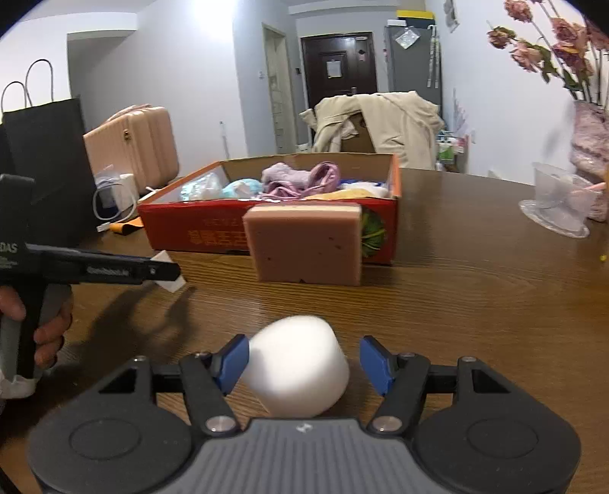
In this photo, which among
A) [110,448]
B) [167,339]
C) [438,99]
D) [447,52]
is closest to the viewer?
[110,448]

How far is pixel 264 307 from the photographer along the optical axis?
245mm

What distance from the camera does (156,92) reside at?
2.444m

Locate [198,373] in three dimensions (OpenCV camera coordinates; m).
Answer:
(-0.033, 0.031, 0.079)

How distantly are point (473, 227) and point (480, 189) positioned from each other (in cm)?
20.6

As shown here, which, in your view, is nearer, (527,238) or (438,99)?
(527,238)

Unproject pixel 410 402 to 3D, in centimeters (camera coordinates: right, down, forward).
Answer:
(2.7, 3.3, 6.3)

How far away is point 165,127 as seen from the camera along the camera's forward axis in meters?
0.613

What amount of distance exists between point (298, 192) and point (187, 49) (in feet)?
10.184

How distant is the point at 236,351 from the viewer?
10.9 cm

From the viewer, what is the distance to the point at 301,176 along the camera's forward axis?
0.426m

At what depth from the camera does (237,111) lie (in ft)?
8.048

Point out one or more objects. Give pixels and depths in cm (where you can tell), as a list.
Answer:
- black paper bag [45,151]
- plastic cup [560,201]
- white round sponge [300,371]: 12.3 cm

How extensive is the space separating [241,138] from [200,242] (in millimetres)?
2725

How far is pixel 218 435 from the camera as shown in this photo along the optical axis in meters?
0.052

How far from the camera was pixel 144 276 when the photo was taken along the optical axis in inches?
8.00

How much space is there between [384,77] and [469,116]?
2.967 meters

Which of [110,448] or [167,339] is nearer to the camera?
[110,448]
